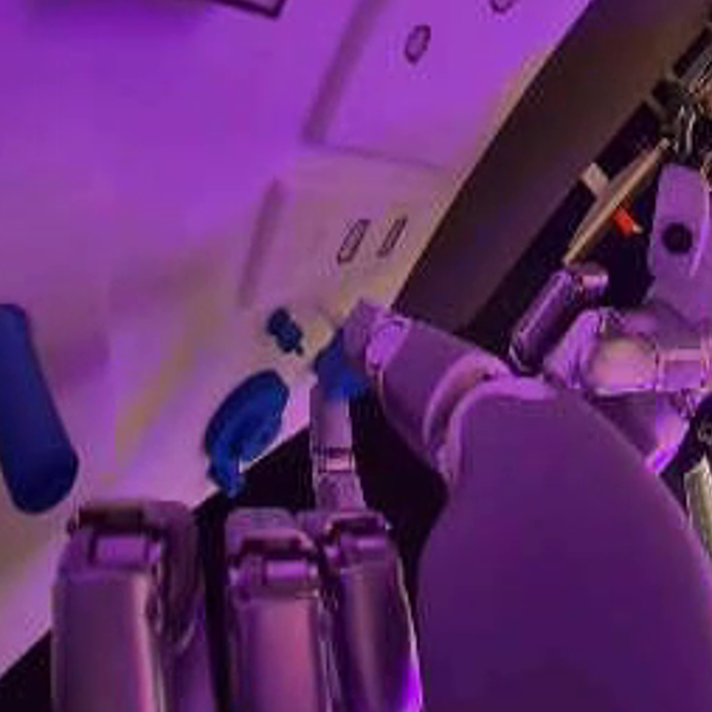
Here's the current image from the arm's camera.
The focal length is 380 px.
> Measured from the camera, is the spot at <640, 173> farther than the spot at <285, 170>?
yes
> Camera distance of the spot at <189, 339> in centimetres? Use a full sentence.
Along the camera's viewing axis, the spot at <189, 339> is 15.8 cm out.
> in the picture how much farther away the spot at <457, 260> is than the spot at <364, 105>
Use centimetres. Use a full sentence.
The depth of the spot at <457, 260> minus the depth of the spot at <364, 105> comes out to 24.5 cm.
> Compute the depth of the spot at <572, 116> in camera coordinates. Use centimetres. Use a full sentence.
Measured from the camera, the spot at <572, 116> is 31.0 cm away.
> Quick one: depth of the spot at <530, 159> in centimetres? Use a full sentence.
The range from the camera to the spot at <530, 159> is 31.9 cm.
